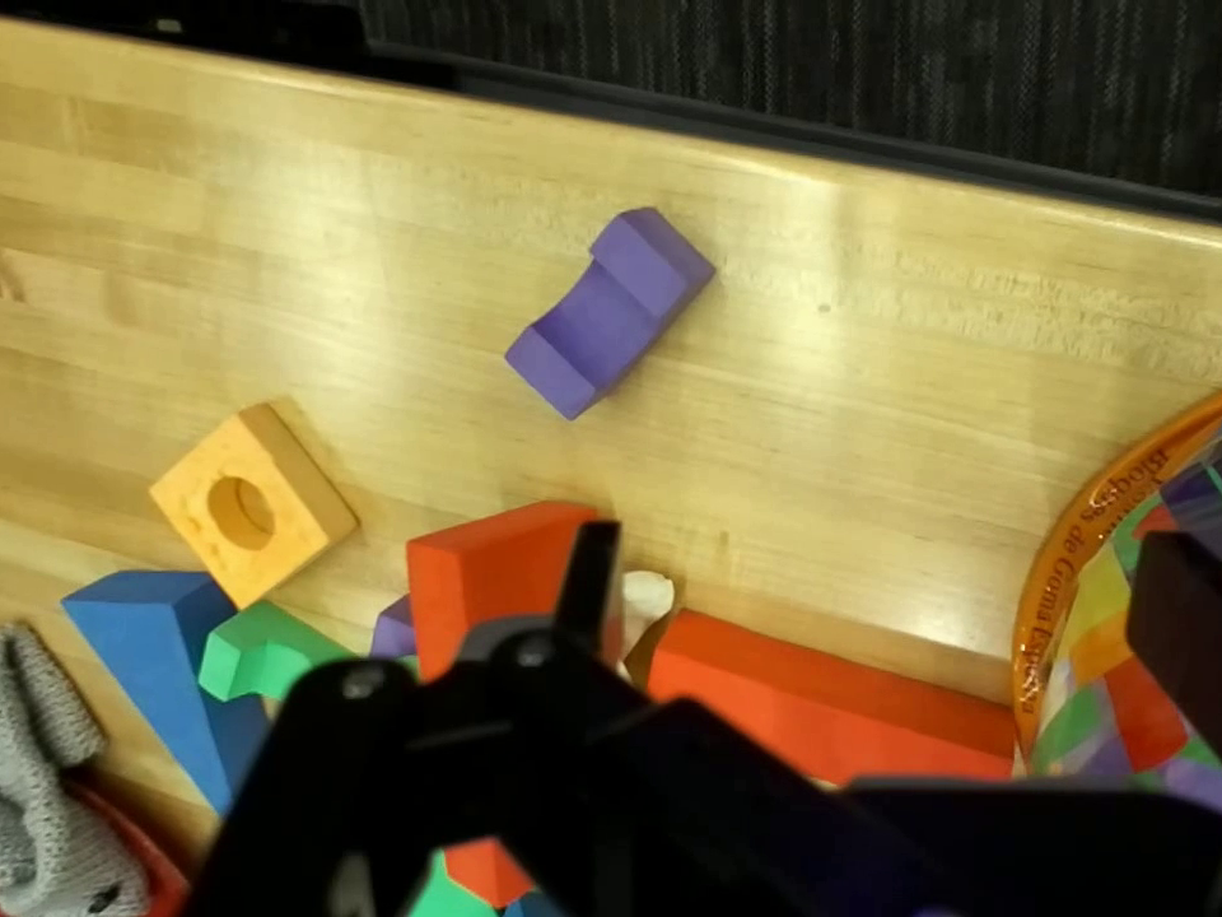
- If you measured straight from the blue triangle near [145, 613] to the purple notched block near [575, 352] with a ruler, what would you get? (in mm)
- Approx. 291 mm
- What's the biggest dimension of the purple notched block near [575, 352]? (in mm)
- Approx. 81 mm
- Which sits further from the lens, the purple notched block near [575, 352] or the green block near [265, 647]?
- The green block
